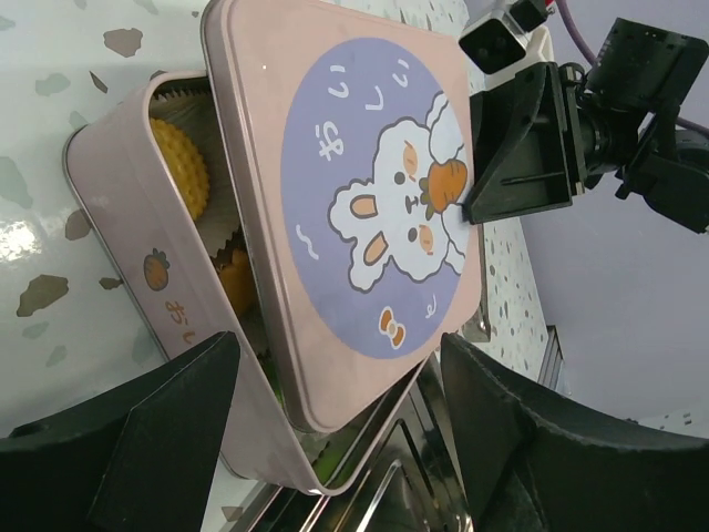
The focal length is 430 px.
fingertips → the pink tin box near (326, 121) ... 9.5 cm
